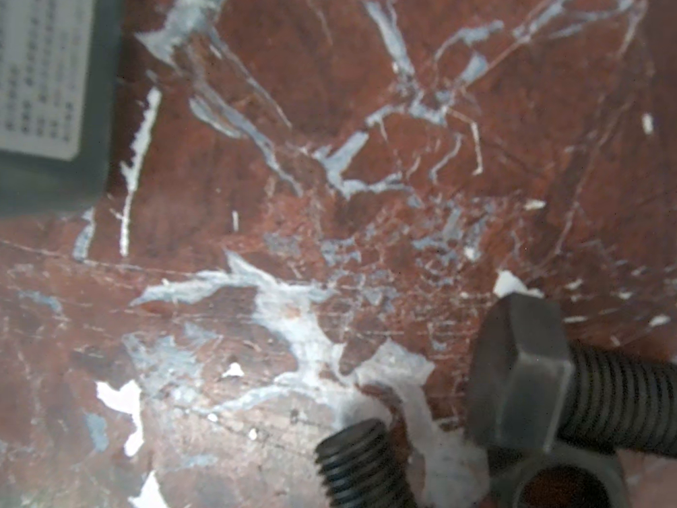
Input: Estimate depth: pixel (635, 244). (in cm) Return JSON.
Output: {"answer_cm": 7.8}
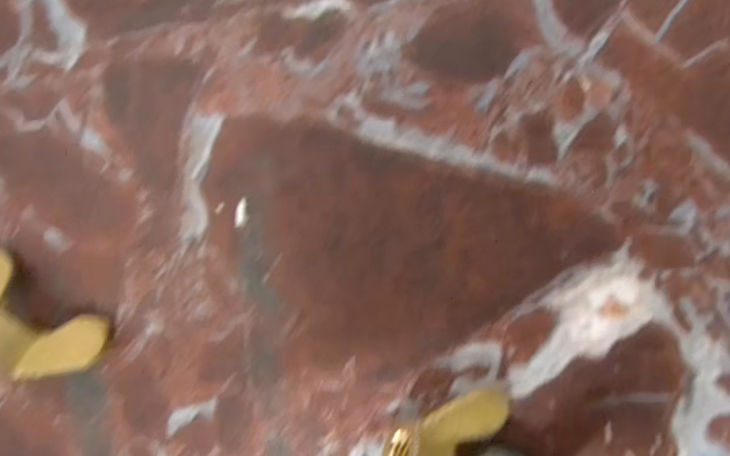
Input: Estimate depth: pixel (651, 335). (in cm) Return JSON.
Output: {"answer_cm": 11.1}
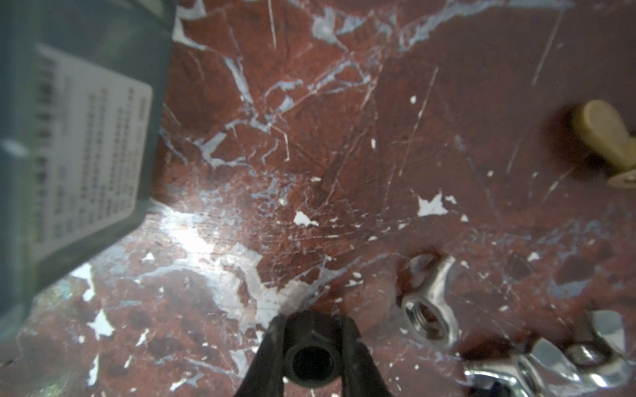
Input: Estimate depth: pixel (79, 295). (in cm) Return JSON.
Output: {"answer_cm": 9.0}
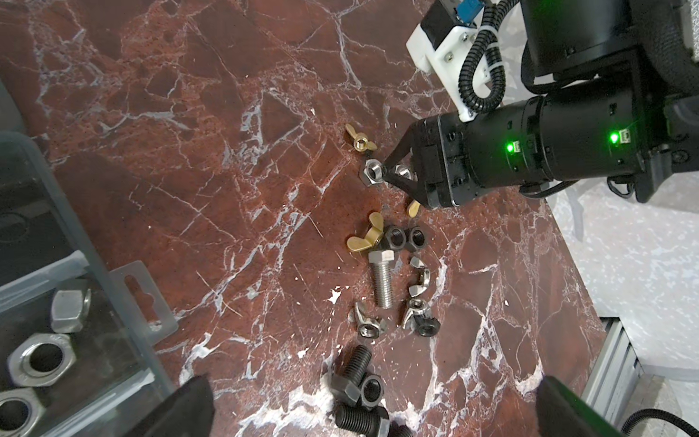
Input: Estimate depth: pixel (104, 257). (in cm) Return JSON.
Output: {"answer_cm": 21.6}
